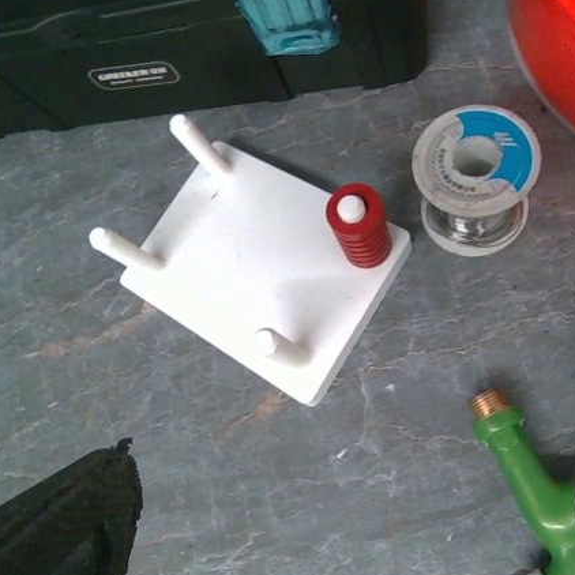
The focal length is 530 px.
How long is the solder spool located at (476, 160), as best you can tell?
Answer: Somewhere around 3.4 inches.
From the camera, how far is the black toolbox located at (59, 44)?
Answer: 12.0 inches.
Edge to edge, how wide is the solder spool located at (476, 160)?
Answer: Around 2.3 inches across.
distance from the green hose nozzle located at (547, 502) to the black toolbox located at (59, 44)?
Answer: Roughly 14.3 inches.
how far away is the solder spool located at (476, 160) from the camera in this shot
Answer: About 10.9 inches from the camera.
Say the depth of the green hose nozzle located at (547, 502).
Answer: Depth: 10.0 inches.
